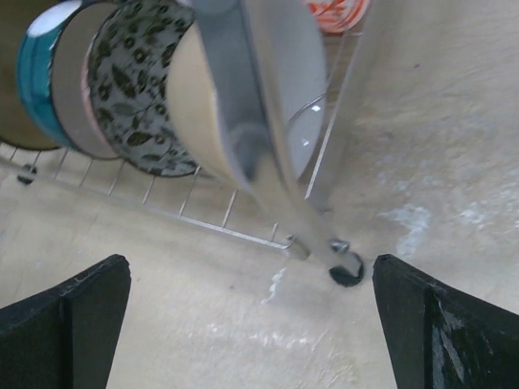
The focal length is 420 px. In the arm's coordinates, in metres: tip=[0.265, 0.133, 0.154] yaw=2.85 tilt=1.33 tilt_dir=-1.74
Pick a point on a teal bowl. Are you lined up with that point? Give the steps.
Teal bowl: pixel (34, 59)
Where the gripper would land, going straight down: (351, 322)
Error right in the picture ~ -0.154 m
Error up in the picture ~ 0.155 m
Picture right, in the arm's axes = (cos(yaw), sin(yaw)) = (cos(2.85), sin(2.85)) = (-0.958, 0.287)
Picture up, in the arm's axes = (-sin(yaw), cos(yaw)) = (-0.287, -0.958)
Move = error right * picture right + error up * picture up = -0.154 * (-0.958, 0.287) + 0.155 * (-0.287, -0.958) = (0.103, -0.193) m
Goal = tip + move = (0.265, 0.133) + (0.103, -0.193) = (0.368, -0.060) m
Distance to move = sqrt(0.103**2 + (-0.193)**2) = 0.219 m
Lined up (within 0.02 m)? 0.219 >= 0.02, so no
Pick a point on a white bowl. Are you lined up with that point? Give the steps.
White bowl: pixel (288, 19)
Where the gripper would land, going straight down: (351, 322)
Error right in the picture ~ 0.006 m, ignoring height (the point only appears left of the landing spot because of the viewpoint)
Error up in the picture ~ 0.150 m
Picture right, in the arm's axes = (cos(yaw), sin(yaw)) = (cos(2.85), sin(2.85)) = (-0.958, 0.287)
Picture up, in the arm's axes = (-sin(yaw), cos(yaw)) = (-0.287, -0.958)
Move = error right * picture right + error up * picture up = 0.006 * (-0.958, 0.287) + 0.150 * (-0.287, -0.958) = (-0.049, -0.142) m
Goal = tip + move = (0.265, 0.133) + (-0.049, -0.142) = (0.216, -0.009) m
Distance to move = sqrt((-0.049)**2 + (-0.142)**2) = 0.150 m
Lined up (within 0.02 m)? 0.150 >= 0.02, so no
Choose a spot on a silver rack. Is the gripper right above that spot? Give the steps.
Silver rack: pixel (274, 196)
Where the gripper would land, going straight down: (351, 322)
Error right in the picture ~ 0.003 m
Error up in the picture ~ 0.030 m
Picture right, in the arm's axes = (cos(yaw), sin(yaw)) = (cos(2.85), sin(2.85)) = (-0.958, 0.287)
Picture up, in the arm's axes = (-sin(yaw), cos(yaw)) = (-0.287, -0.958)
Move = error right * picture right + error up * picture up = 0.003 * (-0.958, 0.287) + 0.030 * (-0.287, -0.958) = (-0.011, -0.028) m
Goal = tip + move = (0.265, 0.133) + (-0.011, -0.028) = (0.254, 0.105) m
Distance to move = sqrt((-0.011)**2 + (-0.028)**2) = 0.030 m
Lined up (within 0.02 m)? 0.030 >= 0.02, so no
